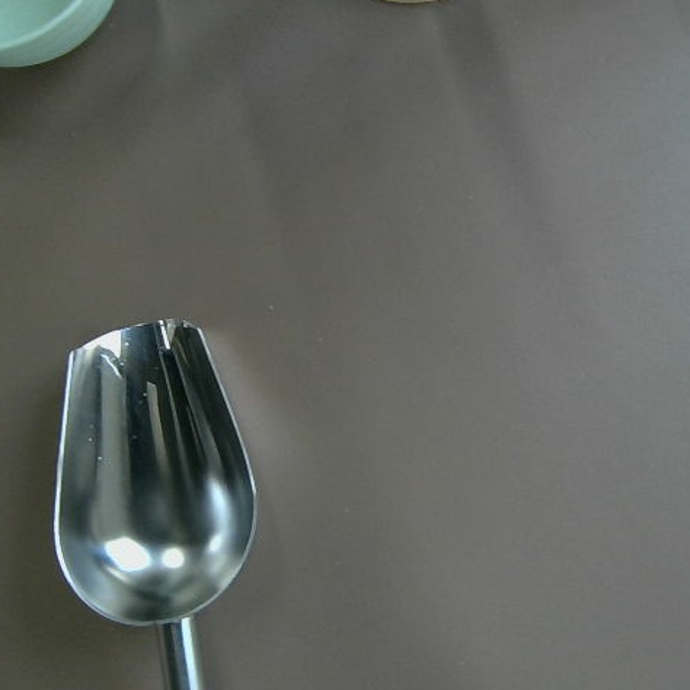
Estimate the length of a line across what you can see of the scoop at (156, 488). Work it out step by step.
Real size ≈ 14.9 cm
Edges: (146, 623), (169, 321)
Size in pixels = √((169 - 146)² + (623 - 321)²) = 303 px
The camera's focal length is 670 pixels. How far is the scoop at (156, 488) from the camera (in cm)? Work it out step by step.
Distance = focal length × real size / size in pixels = 670 × 14.9 / 303 = 32.9 cm
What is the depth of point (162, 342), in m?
0.344
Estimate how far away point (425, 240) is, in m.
0.359
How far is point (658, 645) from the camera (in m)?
0.339
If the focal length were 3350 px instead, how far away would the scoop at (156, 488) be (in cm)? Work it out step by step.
Distance = focal length × real size / size in pixels = 3350 × 14.9 / 303 = 164.7 cm
